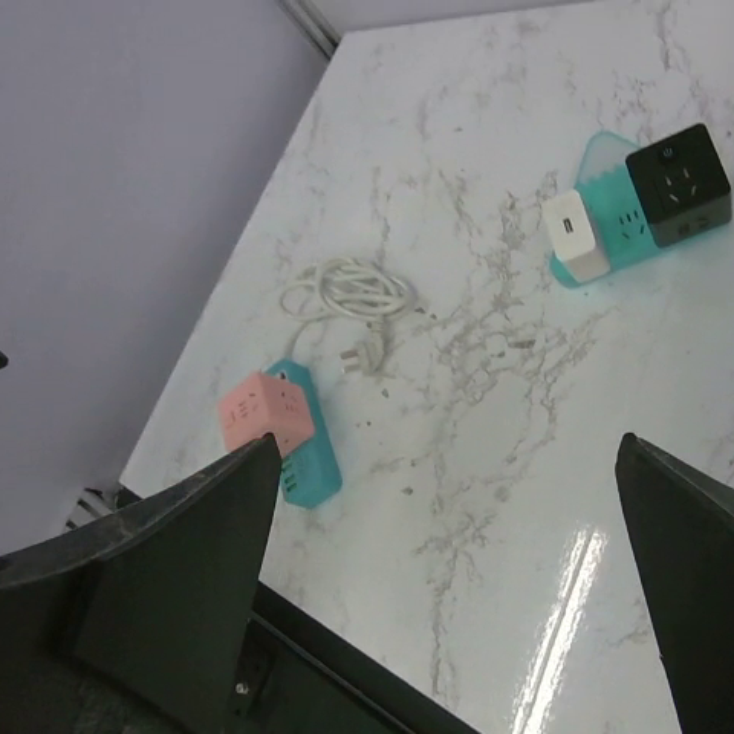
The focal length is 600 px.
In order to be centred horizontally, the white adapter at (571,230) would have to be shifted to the left.
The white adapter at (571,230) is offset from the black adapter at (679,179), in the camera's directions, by 7 cm left, 3 cm down and 4 cm forward.
